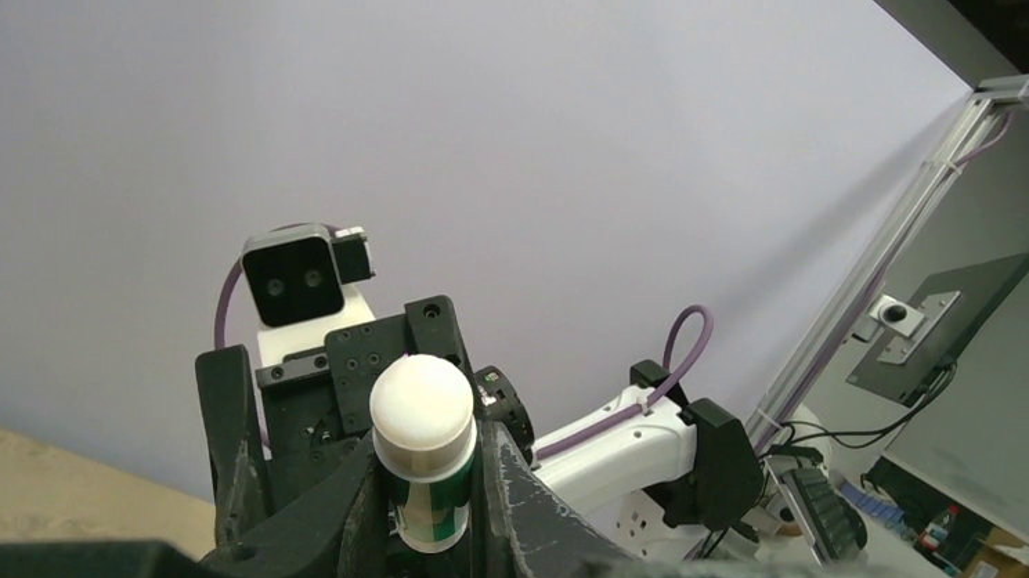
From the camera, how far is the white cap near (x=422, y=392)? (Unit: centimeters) 10.2 centimeters
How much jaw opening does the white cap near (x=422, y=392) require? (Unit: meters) 0.017 meters
